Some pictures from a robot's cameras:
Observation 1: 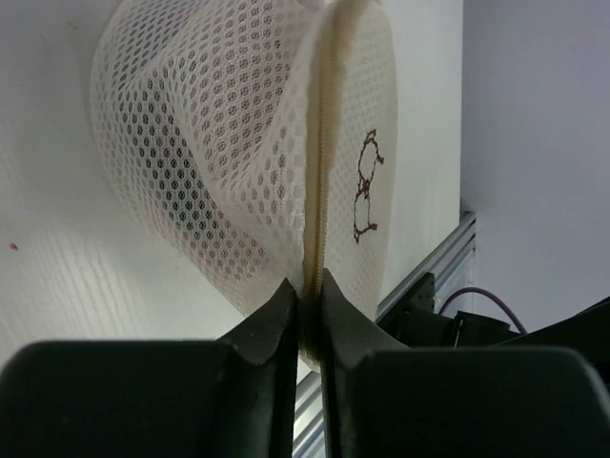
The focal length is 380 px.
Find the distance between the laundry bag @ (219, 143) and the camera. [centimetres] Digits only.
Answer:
13.6
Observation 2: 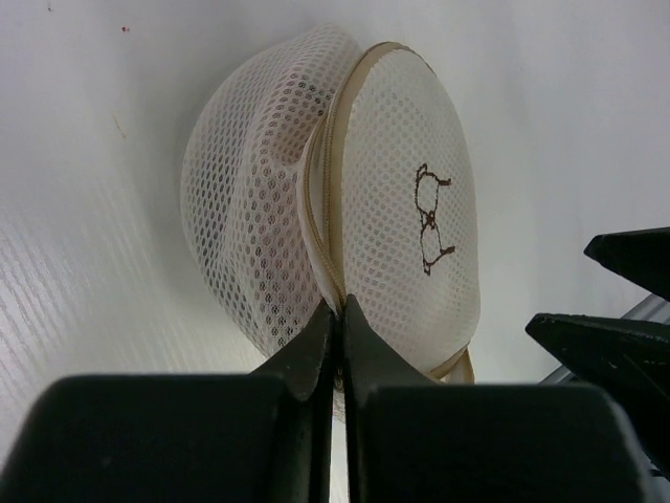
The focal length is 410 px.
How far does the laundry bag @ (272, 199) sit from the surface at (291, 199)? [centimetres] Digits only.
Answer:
0.8
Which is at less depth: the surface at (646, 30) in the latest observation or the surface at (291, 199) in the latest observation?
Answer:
surface at (291, 199) in the latest observation
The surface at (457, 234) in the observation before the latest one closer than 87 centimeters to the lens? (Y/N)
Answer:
Y
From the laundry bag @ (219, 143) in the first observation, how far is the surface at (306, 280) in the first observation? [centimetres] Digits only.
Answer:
6.0
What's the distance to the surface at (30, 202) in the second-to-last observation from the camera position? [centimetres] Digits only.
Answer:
16.3
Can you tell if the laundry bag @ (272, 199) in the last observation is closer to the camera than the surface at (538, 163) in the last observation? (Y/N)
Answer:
Y
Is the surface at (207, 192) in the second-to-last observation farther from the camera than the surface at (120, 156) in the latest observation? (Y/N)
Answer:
N
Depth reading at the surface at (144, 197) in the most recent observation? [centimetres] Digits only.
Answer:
20.5
